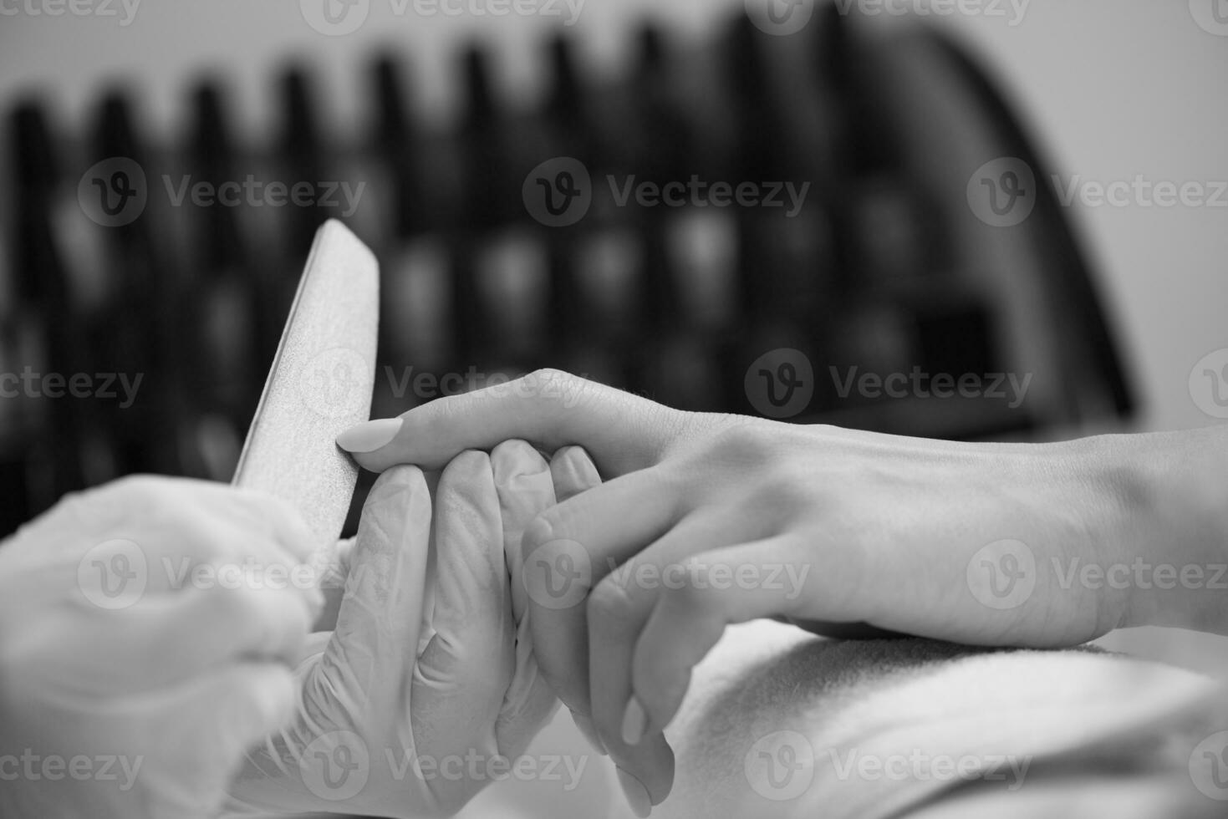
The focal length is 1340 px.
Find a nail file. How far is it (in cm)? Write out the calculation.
Pixel: (318, 384)
Edges: (318, 544), (345, 227)
Span in pixels = √((345 - 318)² + (544 - 227)²) = 318 px
Real span ≈ 8.0 cm
Distance from the camera = focal length · real span / span in pixels = 1340 · 8.0 / 318 = 33.7 cm
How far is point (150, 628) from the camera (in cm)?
25.2
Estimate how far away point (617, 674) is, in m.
0.304
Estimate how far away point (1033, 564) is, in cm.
30.4
